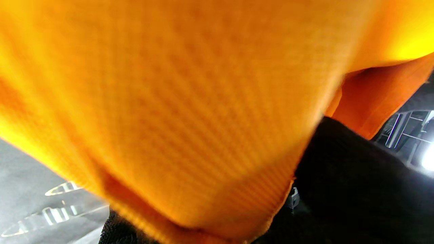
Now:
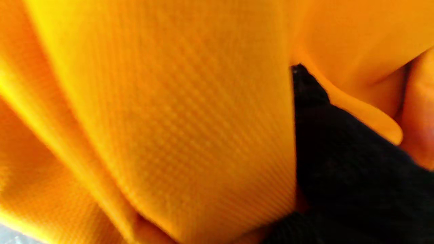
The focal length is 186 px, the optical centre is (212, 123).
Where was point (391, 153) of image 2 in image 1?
on the gripper
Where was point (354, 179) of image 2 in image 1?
on the gripper
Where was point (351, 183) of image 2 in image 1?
on the gripper
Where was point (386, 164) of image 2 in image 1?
on the gripper
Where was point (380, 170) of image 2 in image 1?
on the gripper
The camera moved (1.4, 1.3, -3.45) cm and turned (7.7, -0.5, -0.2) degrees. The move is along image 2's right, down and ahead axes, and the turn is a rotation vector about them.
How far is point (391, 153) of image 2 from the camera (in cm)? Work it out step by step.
Match in image 1: it moves with the camera, so can't triangulate
Depth ≈ 5.3 cm
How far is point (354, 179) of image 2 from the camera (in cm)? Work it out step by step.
Match in image 1: it moves with the camera, so can't triangulate
Depth ≈ 5.4 cm
